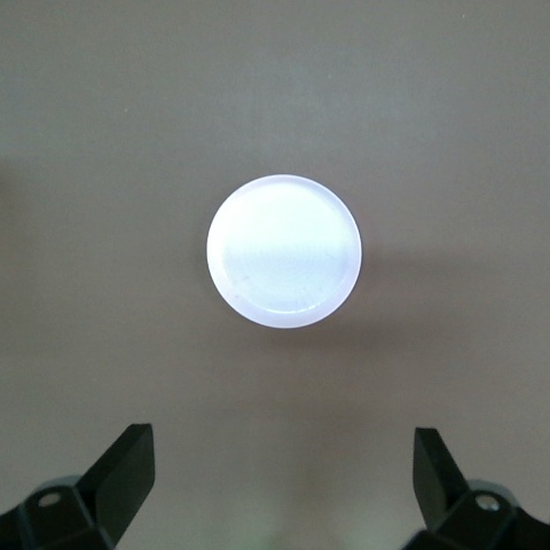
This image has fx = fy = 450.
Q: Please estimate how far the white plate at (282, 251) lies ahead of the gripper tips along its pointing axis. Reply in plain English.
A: In the gripper's forward direction, the gap from the tips to the white plate at (282, 251) measures 39.3 centimetres.
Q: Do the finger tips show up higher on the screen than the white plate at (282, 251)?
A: No.
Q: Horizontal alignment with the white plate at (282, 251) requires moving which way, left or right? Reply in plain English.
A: The side of the gripper that the white plate at (282, 251) is on is the left.
